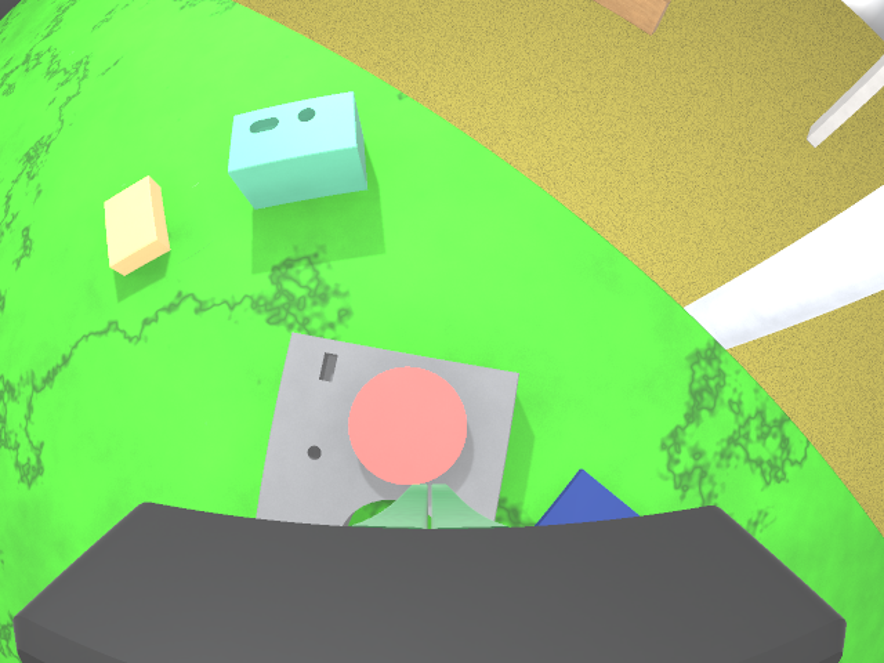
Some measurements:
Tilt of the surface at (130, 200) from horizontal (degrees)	0
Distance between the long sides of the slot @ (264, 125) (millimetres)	9
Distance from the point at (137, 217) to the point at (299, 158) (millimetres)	116
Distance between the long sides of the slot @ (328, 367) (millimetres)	6
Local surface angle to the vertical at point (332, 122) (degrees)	90
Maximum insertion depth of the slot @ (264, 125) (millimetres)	7
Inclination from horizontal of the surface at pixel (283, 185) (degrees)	90
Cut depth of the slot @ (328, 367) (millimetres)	8
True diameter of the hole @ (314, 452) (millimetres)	7
